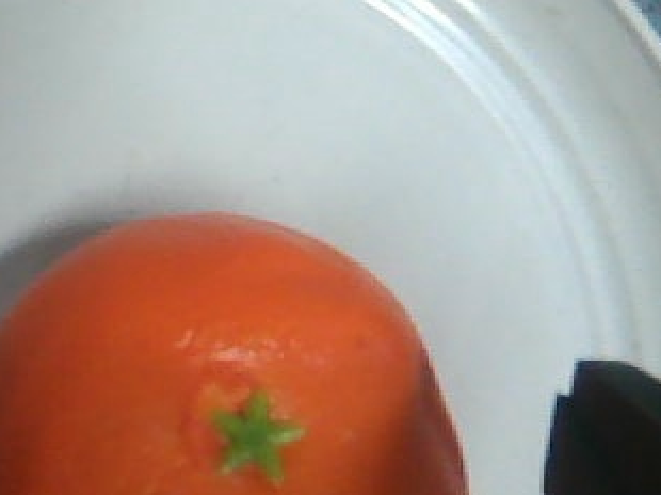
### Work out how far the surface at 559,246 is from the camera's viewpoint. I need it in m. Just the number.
0.210

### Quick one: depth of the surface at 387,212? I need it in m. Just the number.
0.200

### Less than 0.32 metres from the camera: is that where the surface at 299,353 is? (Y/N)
Y.

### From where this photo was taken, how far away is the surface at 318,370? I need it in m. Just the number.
0.127

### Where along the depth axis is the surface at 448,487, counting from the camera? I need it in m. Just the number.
0.139

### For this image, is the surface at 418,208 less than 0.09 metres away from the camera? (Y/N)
N.

